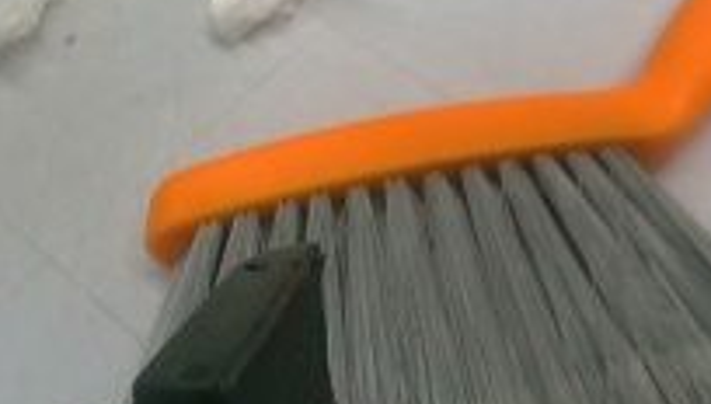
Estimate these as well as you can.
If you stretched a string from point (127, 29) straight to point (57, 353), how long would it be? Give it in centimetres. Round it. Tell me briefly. My estimate is 9 cm.
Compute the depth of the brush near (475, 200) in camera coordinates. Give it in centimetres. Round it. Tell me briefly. Depth: 16 cm.
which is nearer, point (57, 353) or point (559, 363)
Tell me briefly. That's point (559, 363).
